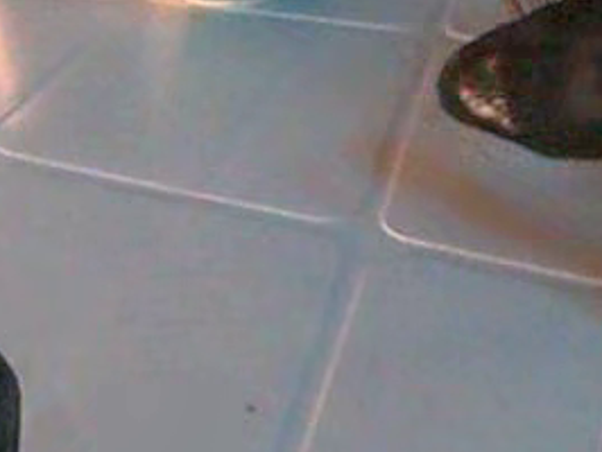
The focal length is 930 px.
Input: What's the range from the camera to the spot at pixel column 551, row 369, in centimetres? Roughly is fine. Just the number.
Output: 16
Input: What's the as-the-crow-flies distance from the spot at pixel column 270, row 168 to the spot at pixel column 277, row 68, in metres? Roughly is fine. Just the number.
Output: 0.06
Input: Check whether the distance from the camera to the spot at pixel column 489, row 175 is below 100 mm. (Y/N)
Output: N
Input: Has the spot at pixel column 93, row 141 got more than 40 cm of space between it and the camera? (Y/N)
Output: N
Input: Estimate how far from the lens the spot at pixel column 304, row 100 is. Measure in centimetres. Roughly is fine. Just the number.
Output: 26
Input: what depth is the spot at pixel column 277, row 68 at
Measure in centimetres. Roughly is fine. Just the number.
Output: 27
